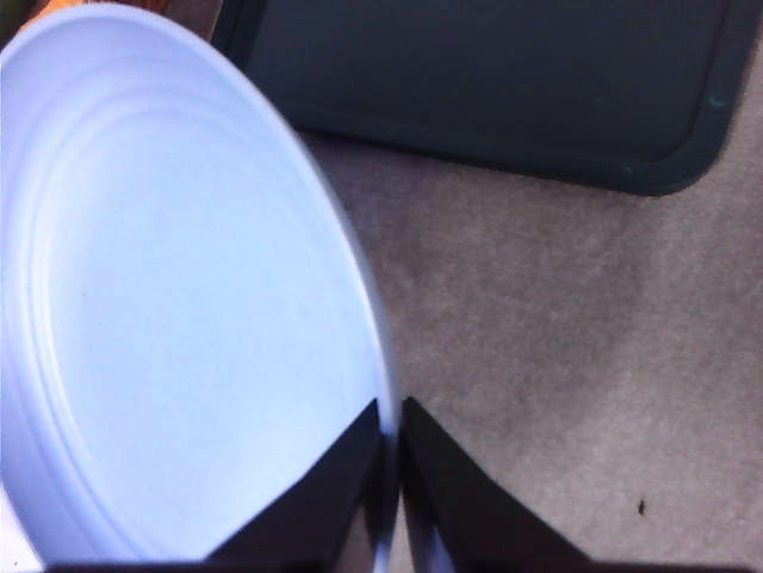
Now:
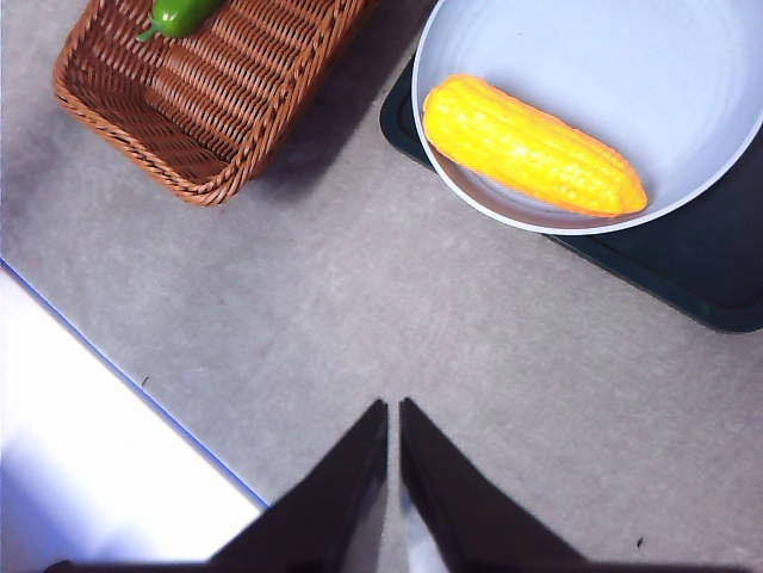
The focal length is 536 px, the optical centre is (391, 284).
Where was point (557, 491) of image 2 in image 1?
[515, 468]
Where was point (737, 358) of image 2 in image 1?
[689, 221]
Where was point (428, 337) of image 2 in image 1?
hidden
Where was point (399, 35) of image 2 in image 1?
out of view
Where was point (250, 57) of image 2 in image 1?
hidden
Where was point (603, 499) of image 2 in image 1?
[577, 462]
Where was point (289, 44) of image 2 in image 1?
hidden
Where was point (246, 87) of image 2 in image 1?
hidden
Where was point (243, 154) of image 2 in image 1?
hidden
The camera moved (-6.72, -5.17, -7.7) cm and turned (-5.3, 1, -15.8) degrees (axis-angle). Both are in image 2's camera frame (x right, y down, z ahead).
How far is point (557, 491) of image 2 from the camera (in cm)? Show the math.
Match in image 1: (515, 468)
Lens distortion: small
With the camera's turn undone = (515, 468) rotated by (5.3, -1, 15.8) degrees = (456, 439)
Disparity in x = 456 - 557 = -101 px
Pixels from centre = 456 - 391 = 65 px
Depth = (focal length * move right - pixels from centre * move ahead) / disparity = (536 * (-6.72) - 65 * (-7.7)) / (-101) = (-3601.92 - (-500.5)) / (-101) = -3101.42 / (-101) = 30.7 cm
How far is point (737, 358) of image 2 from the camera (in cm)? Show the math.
Match in image 1: (689, 221)
Lens distortion: small
With the camera's turn undone = (689, 221) rotated by (5.3, -1, 15.8) degrees = (692, 254)
Disparity in y = 254 - 358 = -104 px
Pixels from centre = 254 - 284 = -30 px
Depth = (focal length * move down - pixels from centre * move ahead) / disparity = (536 * (-5.17) - (-30) * (-7.7)) / (-104) = (-2771.12 - 231) / (-104) = -3002.12 / (-104) = 28.9 cm
